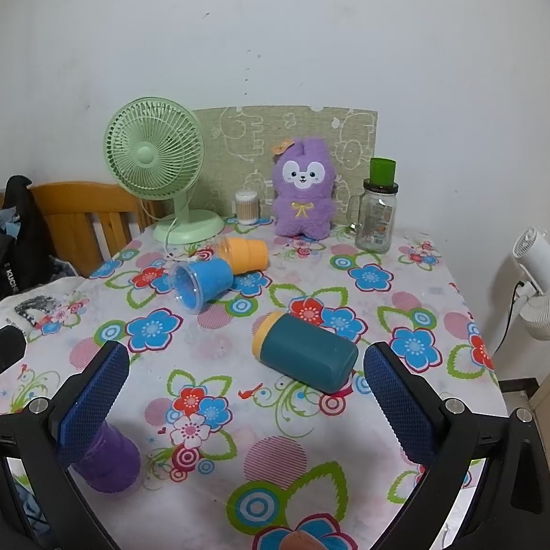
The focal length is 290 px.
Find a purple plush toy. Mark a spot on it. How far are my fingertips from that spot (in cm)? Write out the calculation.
Where the fingertips would meet: at (248, 341), depth ≈ 12.9 cm
Purple plush toy: at (303, 171), depth ≈ 58.2 cm
Forward = object depth - fingertip depth = 58.2 - 12.9 = 45.3 cm
Right of the fingertips ≈ 12.2 cm
Down from the fingertips ≈ -23.0 cm
Distance = sqrt(forward^2 + right^2 + down^2) = sqrt(45.3^2 + 12.2^2 + (-23.0)^2) = 52.2 cm
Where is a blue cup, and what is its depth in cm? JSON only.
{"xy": [197, 283], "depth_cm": 39.2}
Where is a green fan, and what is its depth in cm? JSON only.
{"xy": [153, 137], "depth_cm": 48.6}
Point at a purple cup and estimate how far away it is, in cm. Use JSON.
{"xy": [109, 466], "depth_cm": 17.7}
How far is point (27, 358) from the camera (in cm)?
33.1
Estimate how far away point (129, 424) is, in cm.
26.0
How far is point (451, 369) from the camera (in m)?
0.283
